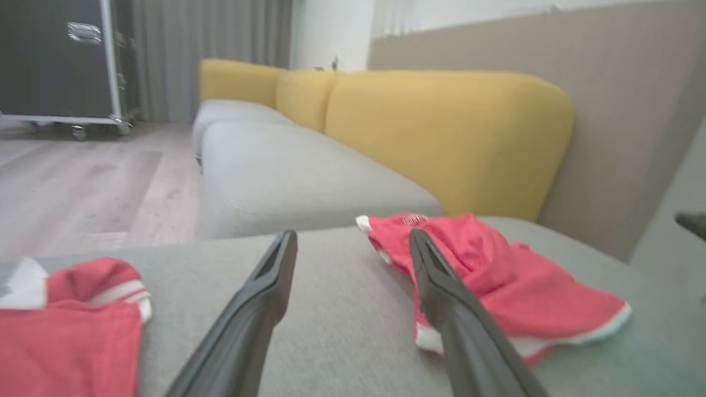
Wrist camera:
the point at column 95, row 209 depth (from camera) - 1093 millimetres
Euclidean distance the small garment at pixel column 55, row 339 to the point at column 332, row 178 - 575 millimetres
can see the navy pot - no
